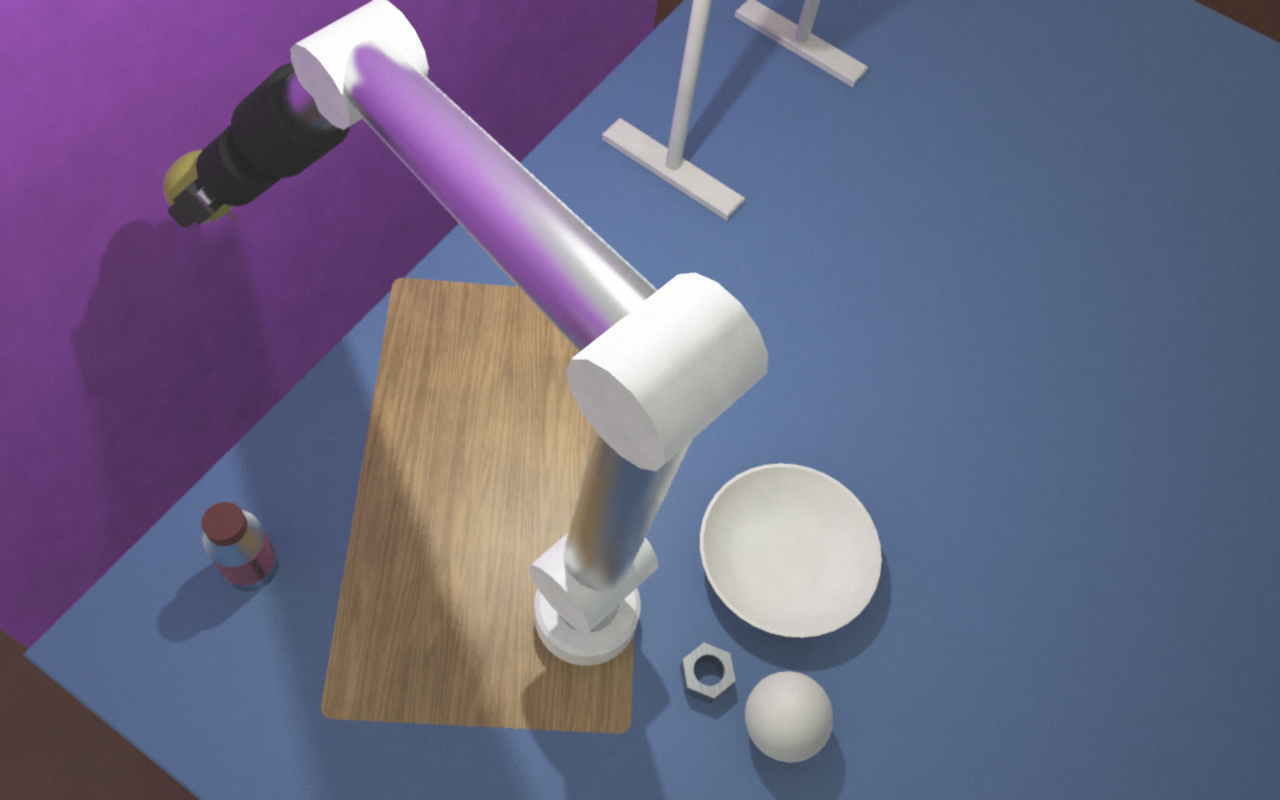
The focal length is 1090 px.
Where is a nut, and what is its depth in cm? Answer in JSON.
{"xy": [711, 657], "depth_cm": 86.9}
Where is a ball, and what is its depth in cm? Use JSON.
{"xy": [789, 716], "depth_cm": 80.1}
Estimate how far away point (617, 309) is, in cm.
50.7
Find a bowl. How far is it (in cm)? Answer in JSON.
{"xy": [790, 550], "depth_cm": 93.0}
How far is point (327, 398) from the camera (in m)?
0.962
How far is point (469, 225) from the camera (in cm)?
60.5
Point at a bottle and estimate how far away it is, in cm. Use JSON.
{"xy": [239, 547], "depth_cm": 81.1}
